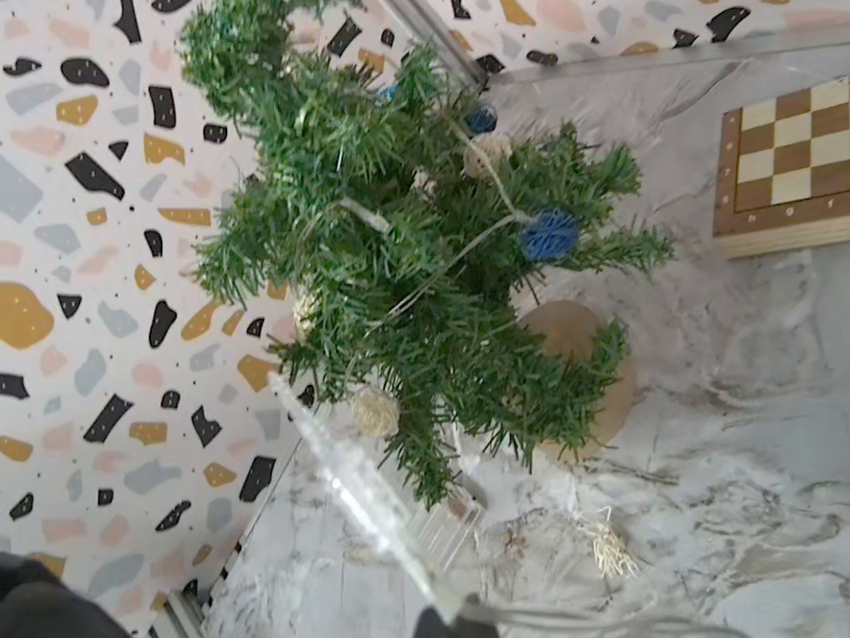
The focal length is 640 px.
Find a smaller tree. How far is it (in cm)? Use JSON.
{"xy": [395, 212], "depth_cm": 32.4}
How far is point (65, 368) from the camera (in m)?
0.669
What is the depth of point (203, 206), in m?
0.737
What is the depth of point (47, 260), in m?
0.649
